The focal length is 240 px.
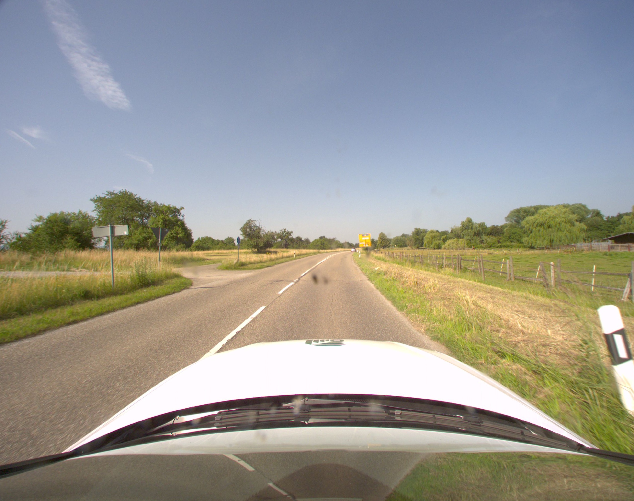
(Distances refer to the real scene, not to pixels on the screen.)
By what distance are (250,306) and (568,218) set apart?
99324 millimetres

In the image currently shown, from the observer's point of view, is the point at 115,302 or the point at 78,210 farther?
the point at 78,210

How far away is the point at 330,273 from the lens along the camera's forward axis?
1543 cm

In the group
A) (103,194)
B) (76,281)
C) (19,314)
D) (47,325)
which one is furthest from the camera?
(103,194)

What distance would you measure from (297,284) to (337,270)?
291 inches

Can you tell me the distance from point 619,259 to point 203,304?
182ft

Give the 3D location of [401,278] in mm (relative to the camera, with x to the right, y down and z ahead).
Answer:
(3537, 1294, 10449)

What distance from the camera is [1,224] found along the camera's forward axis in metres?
21.8

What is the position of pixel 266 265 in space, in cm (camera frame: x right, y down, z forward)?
(-491, 141, 2132)

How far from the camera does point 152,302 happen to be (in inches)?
275

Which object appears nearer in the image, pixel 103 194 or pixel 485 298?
pixel 485 298

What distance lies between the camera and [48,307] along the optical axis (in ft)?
19.2

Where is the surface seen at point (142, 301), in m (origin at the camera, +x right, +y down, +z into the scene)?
(-5.24, 1.51, 6.94)

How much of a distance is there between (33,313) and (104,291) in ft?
6.06

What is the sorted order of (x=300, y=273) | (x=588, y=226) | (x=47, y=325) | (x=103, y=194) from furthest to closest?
1. (x=588, y=226)
2. (x=103, y=194)
3. (x=300, y=273)
4. (x=47, y=325)

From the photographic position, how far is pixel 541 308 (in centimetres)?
652

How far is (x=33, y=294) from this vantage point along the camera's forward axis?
5809 millimetres

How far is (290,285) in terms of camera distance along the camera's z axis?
396 inches

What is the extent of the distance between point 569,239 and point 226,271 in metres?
95.8

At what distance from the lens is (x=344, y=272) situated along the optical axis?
52.6 feet

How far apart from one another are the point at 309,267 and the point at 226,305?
13.6 meters

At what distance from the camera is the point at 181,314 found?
5.64 metres

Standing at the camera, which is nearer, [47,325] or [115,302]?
[47,325]
